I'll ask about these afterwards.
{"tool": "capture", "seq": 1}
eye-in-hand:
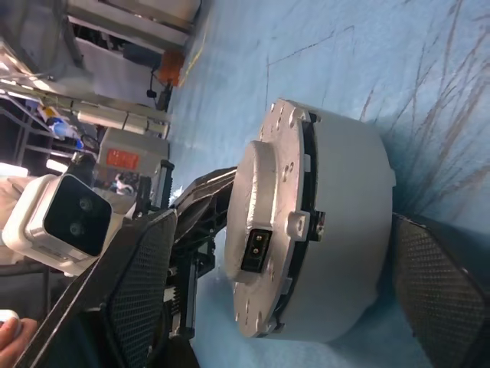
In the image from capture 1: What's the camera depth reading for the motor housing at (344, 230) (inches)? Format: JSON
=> {"result_in": 3.3}
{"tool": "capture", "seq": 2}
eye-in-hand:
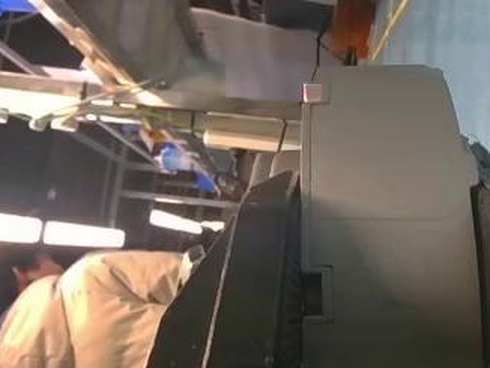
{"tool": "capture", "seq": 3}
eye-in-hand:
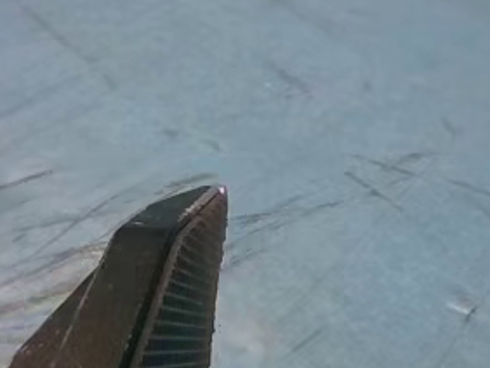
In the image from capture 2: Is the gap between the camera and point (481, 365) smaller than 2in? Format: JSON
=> {"result": false}
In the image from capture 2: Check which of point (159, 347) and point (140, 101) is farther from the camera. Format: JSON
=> {"result": "point (140, 101)"}
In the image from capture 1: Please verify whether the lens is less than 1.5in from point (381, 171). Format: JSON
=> {"result": false}
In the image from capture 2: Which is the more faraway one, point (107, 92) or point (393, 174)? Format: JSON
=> {"result": "point (107, 92)"}
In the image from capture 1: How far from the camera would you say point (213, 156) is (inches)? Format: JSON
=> {"result_in": 13.9}
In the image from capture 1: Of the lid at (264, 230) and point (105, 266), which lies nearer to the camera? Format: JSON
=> {"result": "point (105, 266)"}
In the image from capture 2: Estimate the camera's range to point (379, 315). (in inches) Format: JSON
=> {"result_in": 3.1}
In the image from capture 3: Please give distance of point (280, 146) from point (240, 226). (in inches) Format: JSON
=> {"result_in": 1.6}
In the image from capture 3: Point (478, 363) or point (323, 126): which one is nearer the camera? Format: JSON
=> {"result": "point (478, 363)"}
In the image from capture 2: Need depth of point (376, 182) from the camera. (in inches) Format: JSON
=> {"result_in": 3.3}
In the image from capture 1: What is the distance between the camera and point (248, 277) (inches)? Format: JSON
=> {"result_in": 4.2}
